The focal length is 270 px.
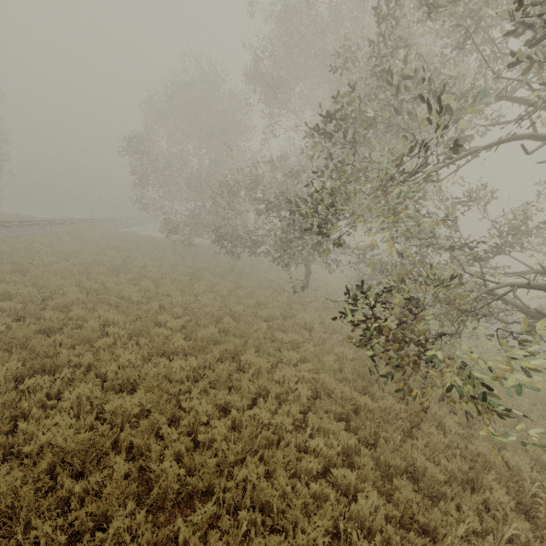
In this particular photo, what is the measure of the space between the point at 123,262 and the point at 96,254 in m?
3.04

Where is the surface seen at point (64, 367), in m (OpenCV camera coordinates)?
(-5.09, 2.30, 6.66)

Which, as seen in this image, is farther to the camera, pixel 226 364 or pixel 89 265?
pixel 89 265

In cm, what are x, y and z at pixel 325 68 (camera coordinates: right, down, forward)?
(304, -1183, 1580)

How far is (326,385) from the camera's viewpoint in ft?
25.3

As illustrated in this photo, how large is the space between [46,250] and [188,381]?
16.4 m

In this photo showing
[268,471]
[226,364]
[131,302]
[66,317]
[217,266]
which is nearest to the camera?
[268,471]

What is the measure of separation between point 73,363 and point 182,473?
4205 mm

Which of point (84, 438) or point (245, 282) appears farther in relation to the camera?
point (245, 282)

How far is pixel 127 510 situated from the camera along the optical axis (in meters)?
3.53

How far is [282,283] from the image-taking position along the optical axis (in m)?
19.8

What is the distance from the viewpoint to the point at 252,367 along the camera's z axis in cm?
752

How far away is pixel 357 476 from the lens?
5031 mm

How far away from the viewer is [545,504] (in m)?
4.78

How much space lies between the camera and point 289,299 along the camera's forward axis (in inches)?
632

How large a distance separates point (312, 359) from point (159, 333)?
198 inches

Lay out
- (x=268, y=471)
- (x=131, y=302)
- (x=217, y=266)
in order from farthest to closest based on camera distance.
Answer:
(x=217, y=266), (x=131, y=302), (x=268, y=471)

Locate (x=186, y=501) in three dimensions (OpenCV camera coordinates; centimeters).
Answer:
(-137, 361, 432)

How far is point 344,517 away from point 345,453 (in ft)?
4.56

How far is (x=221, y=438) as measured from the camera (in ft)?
17.0

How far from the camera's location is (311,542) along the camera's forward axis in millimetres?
3812

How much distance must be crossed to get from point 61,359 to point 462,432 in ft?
31.9

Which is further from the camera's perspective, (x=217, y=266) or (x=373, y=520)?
(x=217, y=266)
